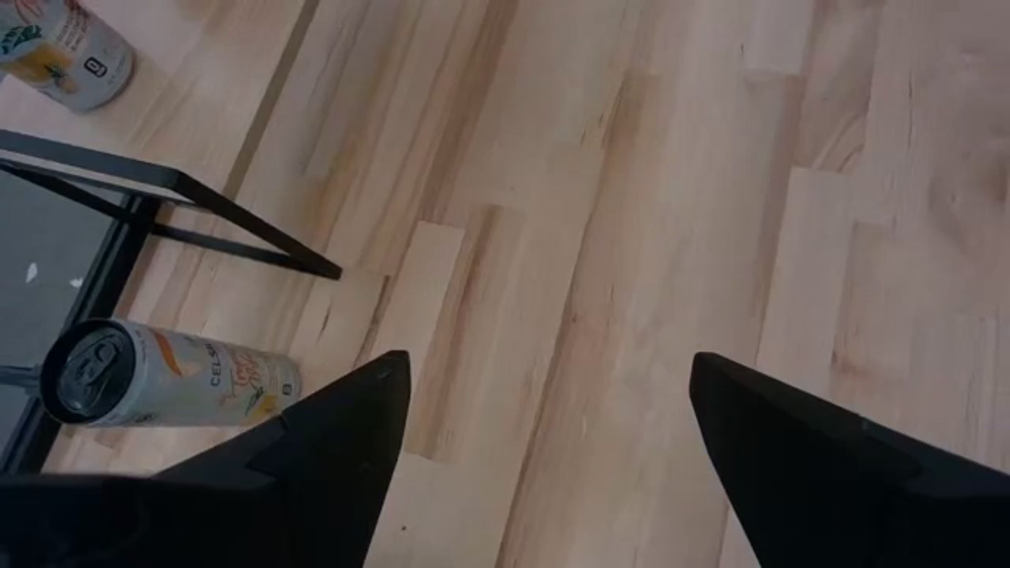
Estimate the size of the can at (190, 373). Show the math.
Actual size ≈ 15.5 cm
Endpoints: (41, 373), (297, 373)
Size in pixels = 297 − 41 = 256 px
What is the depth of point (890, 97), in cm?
38.5
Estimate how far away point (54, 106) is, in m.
0.320
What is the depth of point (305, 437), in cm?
6.7
